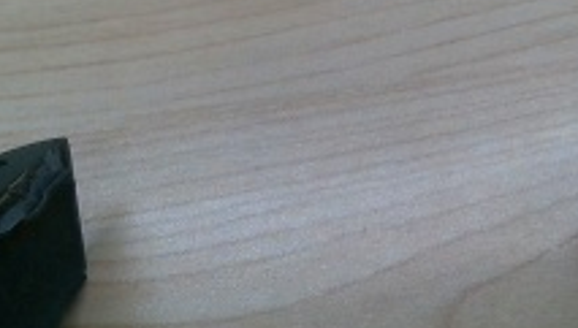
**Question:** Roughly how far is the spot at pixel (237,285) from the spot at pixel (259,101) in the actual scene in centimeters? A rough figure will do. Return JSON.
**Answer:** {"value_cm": 4}

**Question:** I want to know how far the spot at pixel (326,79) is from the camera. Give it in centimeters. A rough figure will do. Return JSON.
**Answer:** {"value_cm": 12}

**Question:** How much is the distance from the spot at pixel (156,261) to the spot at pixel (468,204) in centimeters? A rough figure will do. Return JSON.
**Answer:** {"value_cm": 6}

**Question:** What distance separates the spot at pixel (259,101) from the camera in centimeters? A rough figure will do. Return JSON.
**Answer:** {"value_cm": 12}

